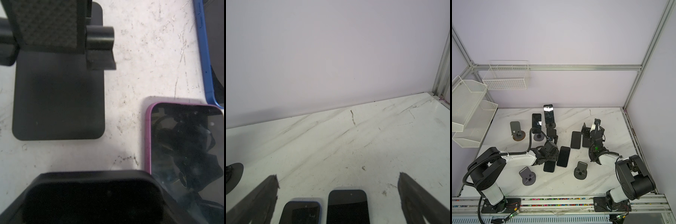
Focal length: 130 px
Going by the hand-eye camera, the hand must shift toward the black stand at (58, 92) up.
Relative to my fingers, the black stand at (58, 92) is on my left.
Only counting the approach direction, the black stand at (58, 92) is forward of the fingertip plane by 3.5 centimetres.
